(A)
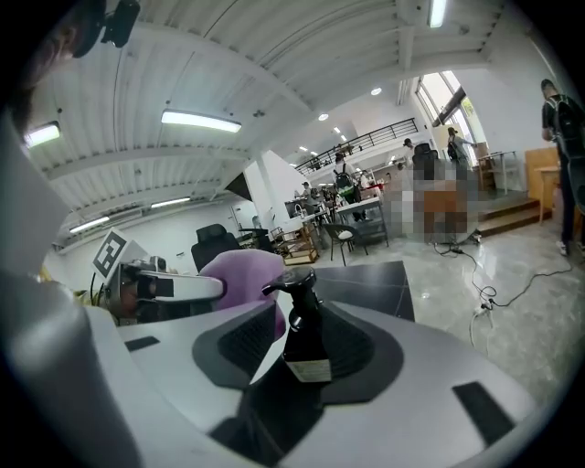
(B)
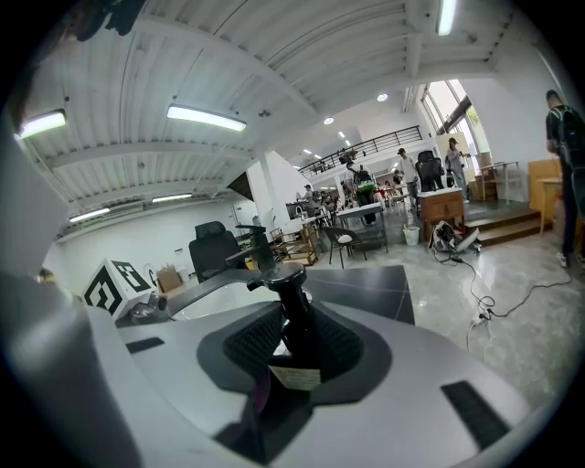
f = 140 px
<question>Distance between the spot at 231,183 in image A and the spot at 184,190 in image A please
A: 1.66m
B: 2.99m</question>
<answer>A</answer>
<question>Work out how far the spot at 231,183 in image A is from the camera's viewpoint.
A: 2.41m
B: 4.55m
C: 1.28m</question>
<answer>B</answer>
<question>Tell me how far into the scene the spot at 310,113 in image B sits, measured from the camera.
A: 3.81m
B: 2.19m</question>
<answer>B</answer>
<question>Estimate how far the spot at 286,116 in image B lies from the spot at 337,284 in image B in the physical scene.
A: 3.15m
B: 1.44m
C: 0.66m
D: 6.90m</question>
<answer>A</answer>
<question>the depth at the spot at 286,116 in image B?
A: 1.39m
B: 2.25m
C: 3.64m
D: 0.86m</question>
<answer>B</answer>
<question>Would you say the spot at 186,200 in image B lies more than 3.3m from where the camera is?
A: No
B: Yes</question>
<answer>B</answer>
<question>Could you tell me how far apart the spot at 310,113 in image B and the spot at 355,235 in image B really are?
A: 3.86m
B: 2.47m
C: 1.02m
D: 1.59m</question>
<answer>B</answer>
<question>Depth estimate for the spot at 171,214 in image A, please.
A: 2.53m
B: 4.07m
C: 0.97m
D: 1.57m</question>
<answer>B</answer>
